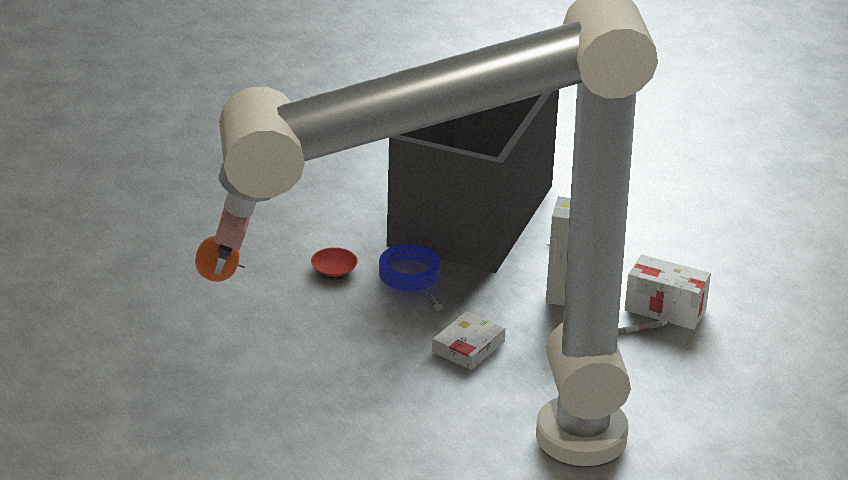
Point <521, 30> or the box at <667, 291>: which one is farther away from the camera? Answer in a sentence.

Of point <521, 30> and the box at <667, 291>, the one with the larger depth is point <521, 30>.

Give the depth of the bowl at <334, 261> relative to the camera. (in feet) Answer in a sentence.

The z-distance from the camera to the bowl at <334, 261> is 11.6 feet.

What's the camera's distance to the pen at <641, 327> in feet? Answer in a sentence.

The z-distance from the camera to the pen at <641, 327> is 11.2 feet.

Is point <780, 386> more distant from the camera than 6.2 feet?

yep

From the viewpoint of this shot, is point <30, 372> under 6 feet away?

nope

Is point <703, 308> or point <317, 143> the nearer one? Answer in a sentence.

Weighing point <703, 308> against point <317, 143> for camera distance, the nearer is point <317, 143>.

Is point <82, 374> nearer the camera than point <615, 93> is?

nope

